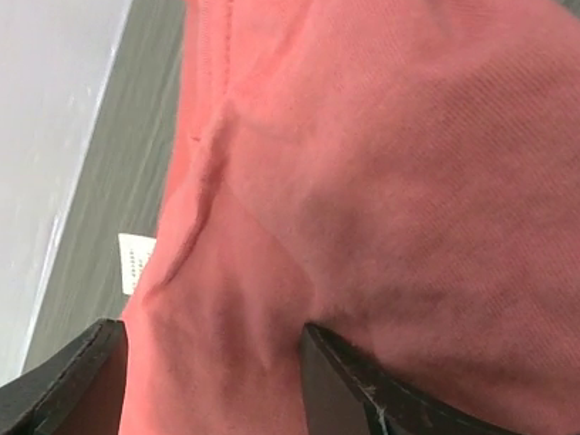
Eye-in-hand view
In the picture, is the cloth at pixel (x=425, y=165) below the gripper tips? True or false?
False.

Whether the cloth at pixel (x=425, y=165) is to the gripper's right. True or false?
True.

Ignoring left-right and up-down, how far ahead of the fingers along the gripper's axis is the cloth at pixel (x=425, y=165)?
Estimated 0.6 centimeters.

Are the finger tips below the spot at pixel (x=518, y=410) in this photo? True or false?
False.

